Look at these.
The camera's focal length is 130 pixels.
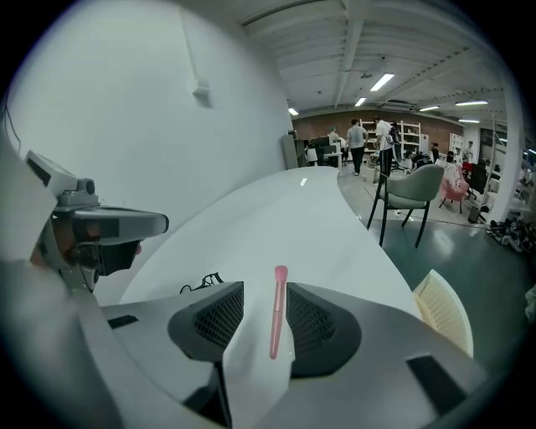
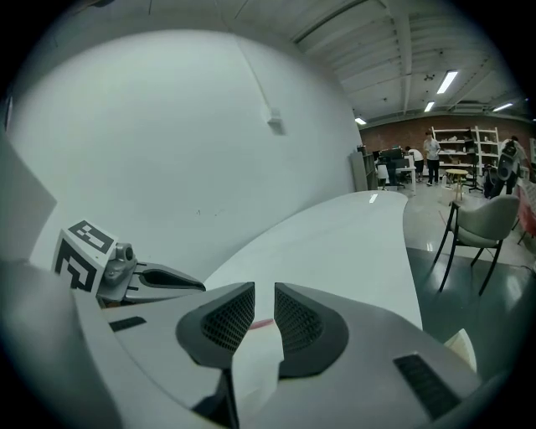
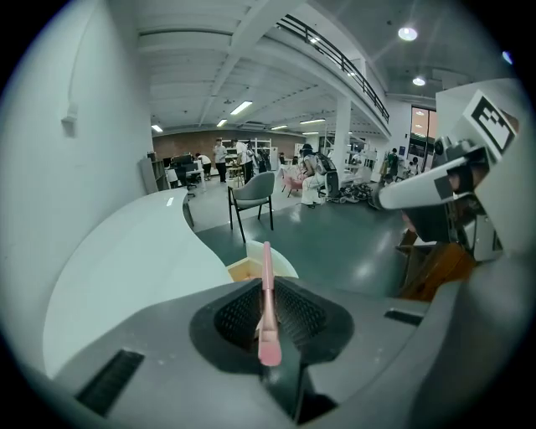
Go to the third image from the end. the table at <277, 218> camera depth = 33.1 cm
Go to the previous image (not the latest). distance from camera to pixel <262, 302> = 26.0 cm
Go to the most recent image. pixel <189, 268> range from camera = 24.6 cm
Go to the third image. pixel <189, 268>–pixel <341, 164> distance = 345.5 cm
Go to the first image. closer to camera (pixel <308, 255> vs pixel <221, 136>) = pixel <308, 255>
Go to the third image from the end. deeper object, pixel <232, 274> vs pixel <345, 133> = pixel <345, 133>
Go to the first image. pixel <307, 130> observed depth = 460.0 cm
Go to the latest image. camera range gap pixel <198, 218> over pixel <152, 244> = 206.3 cm
